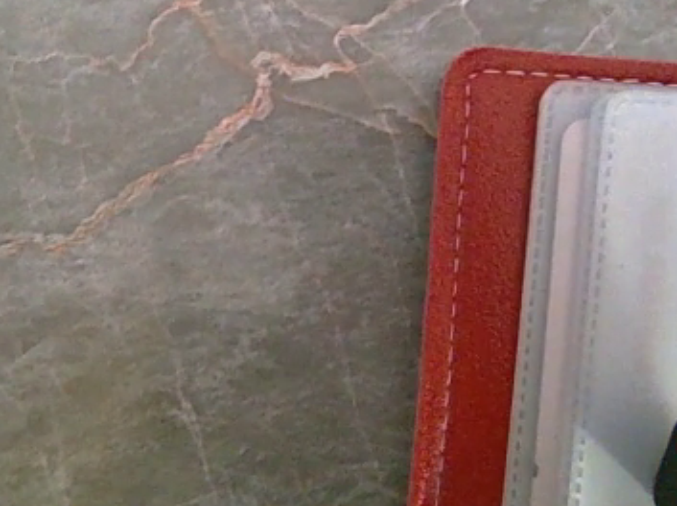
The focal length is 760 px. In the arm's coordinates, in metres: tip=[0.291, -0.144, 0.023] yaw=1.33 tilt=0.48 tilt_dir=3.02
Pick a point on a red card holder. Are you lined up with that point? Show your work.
Red card holder: at (493, 87)
Going straight down, the gripper lands at: (299, 424)
Error right in the image: about 0.028 m
Error up in the image: about 0.047 m
Image right, in the arm's axes = (cos(yaw), sin(yaw)) = (cos(1.33), sin(1.33)) = (0.238, 0.971)
Image up, in the arm's axes = (-sin(yaw), cos(yaw)) = (-0.971, 0.238)
Move = error right * image right + error up * image up = 0.028 * (0.238, 0.971) + 0.047 * (-0.971, 0.238) = (-0.039, 0.038) m
Goal = tip + move = (0.291, -0.144) + (-0.039, 0.038) = (0.252, -0.106) m
Length of the move = sqrt((-0.039)^2 + 0.038^2) = 0.054 m
Lined up (within 0.02 m)? 0.054 >= 0.02, so no
